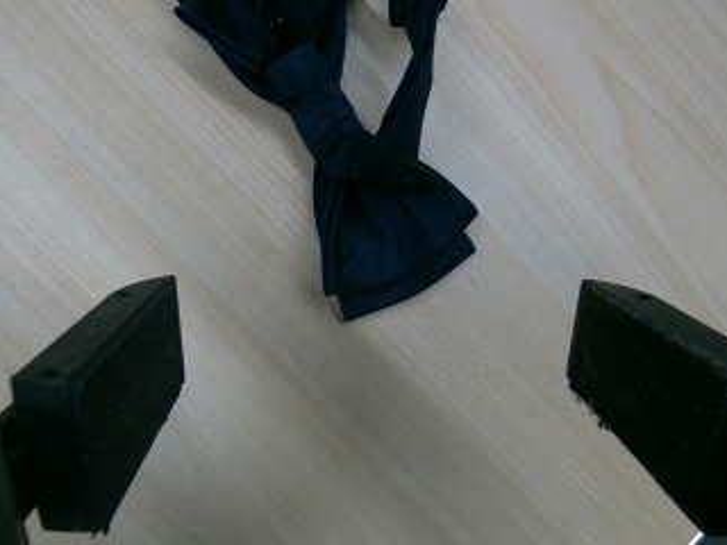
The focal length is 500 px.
The camera sees the surface at (516, 132) at a depth of 17.3 cm.
distance from the surface at (485, 314) to the surface at (430, 239) is roughly 3.4 cm
From where the picture was taken, the surface at (430, 239) is about 15.9 cm away.
